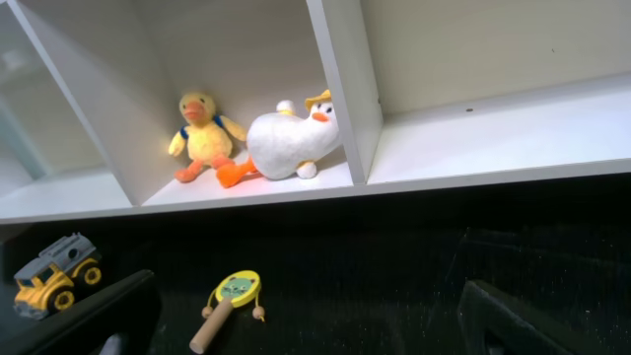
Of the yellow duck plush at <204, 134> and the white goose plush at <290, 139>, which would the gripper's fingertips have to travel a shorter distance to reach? white goose plush
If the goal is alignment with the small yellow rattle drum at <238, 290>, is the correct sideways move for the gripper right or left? left
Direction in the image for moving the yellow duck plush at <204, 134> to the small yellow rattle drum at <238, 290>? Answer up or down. down
